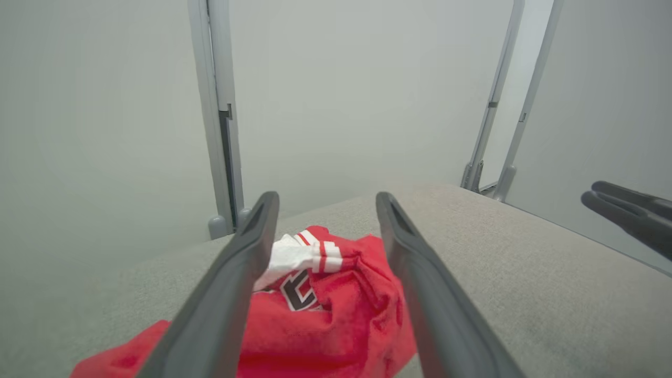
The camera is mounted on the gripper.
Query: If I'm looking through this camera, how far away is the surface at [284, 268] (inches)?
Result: Close to 6.2 in.
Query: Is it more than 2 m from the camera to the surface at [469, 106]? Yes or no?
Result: no
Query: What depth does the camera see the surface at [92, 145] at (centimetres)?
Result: Roughly 42.9 cm.
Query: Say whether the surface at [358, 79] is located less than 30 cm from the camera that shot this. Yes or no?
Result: no
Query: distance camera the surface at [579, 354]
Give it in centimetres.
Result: Depth: 21.8 cm.
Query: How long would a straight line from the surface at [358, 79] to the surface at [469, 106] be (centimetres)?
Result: They're about 56.6 cm apart.
